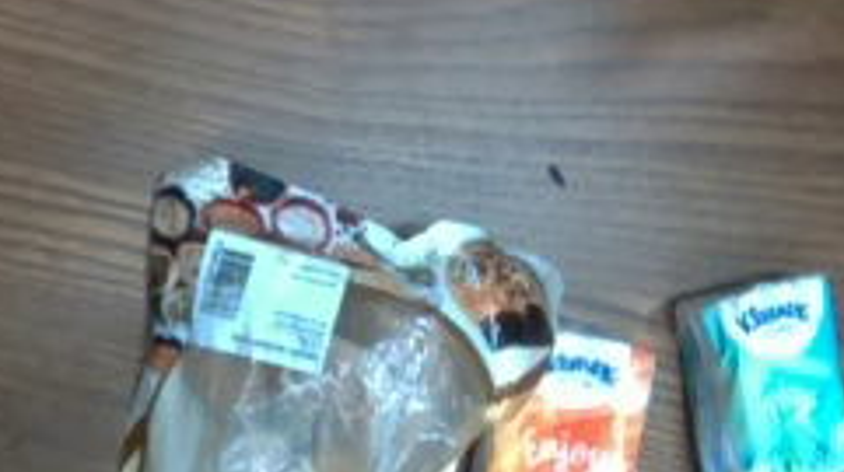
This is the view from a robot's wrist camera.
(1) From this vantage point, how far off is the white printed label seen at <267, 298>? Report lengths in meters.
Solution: 0.377 m
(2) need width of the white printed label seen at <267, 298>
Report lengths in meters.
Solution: 0.048 m
